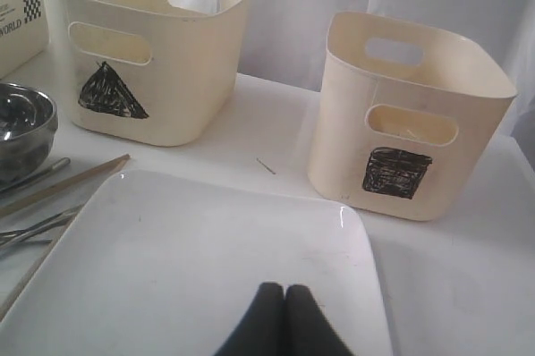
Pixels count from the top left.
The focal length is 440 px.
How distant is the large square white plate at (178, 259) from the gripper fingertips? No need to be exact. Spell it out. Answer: Nineteen centimetres.
